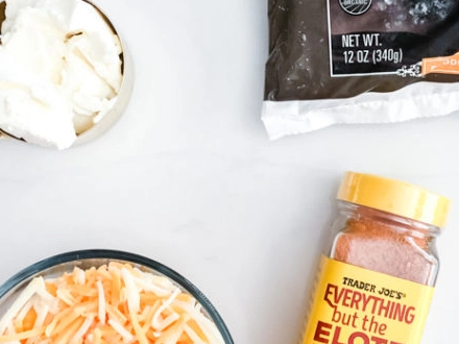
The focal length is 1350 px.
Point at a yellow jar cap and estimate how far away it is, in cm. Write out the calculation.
Location: (394, 197)
Endpoints: (341, 183), (448, 212)
Span in the image = √((448 − 341)² + (212 − 183)²) = 111 px
True span ≈ 4.3 cm
Distance from the camera = focal length × true span / span in the image = 1350 × 4.3 / 111 = 52.3 cm
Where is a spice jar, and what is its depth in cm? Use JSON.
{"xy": [364, 322], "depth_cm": 52.7}
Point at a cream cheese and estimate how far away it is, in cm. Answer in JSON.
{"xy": [46, 69], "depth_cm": 52.4}
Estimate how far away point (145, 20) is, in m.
0.569
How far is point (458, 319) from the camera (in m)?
0.571
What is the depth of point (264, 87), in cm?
56.5
